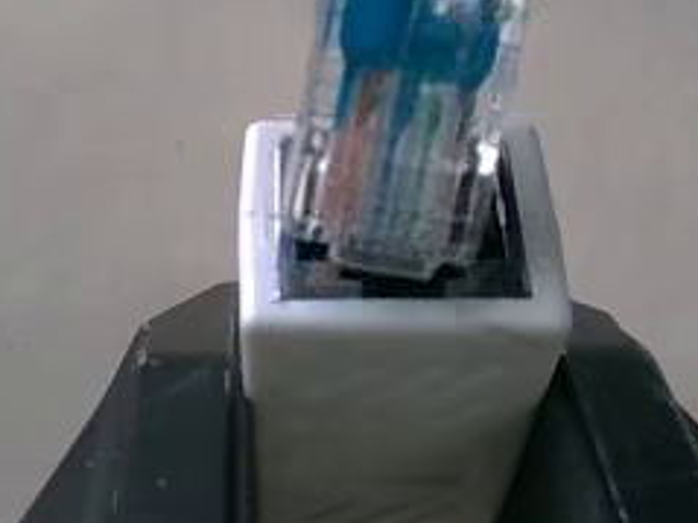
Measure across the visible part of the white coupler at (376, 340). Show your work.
Real size ≈ 2.1 cm
Edge pixels: (240, 340), (568, 340)
Apparent size = 568 − 240 = 328 px
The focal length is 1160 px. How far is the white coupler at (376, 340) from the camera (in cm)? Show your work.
Distance from the camera = focal length × real size / apparent size = 1160 × 2.1 / 328 = 7.4 cm
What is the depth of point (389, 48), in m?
0.068
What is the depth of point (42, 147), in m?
0.118
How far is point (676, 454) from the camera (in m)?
0.071
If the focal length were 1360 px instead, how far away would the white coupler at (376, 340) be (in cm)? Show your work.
Distance from the camera = focal length × real size / apparent size = 1360 × 2.1 / 328 = 8.7 cm
